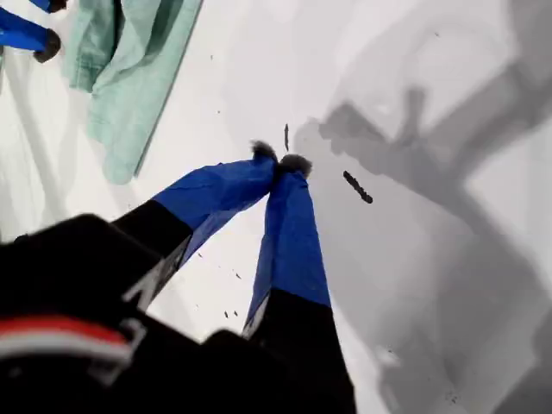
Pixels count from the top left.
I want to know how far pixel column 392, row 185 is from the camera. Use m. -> ~0.153 meters
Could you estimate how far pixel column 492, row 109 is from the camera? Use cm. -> ~12.5 centimeters
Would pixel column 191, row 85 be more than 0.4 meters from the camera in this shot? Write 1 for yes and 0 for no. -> 0
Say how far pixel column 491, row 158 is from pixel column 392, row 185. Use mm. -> ~34 millimeters
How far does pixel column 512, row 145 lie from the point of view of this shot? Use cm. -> ~12.4 centimeters
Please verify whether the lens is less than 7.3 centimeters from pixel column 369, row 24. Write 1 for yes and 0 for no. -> 0
